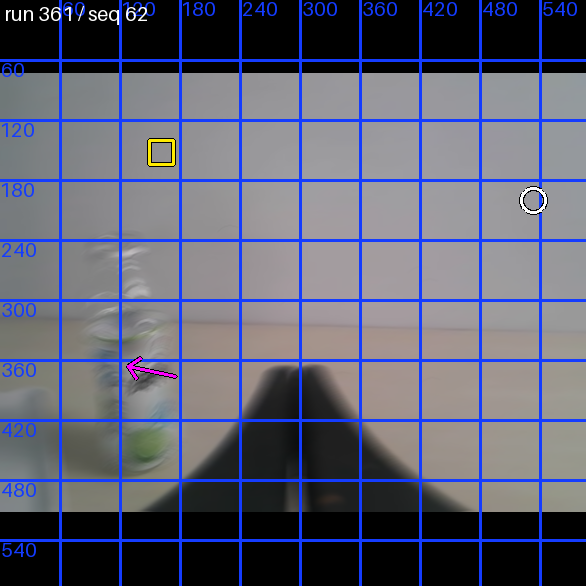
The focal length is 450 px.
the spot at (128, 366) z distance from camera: 40.6 cm
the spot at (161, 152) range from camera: 68.8 cm
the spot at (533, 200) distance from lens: 64.7 cm
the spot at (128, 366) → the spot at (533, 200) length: 57.7 cm
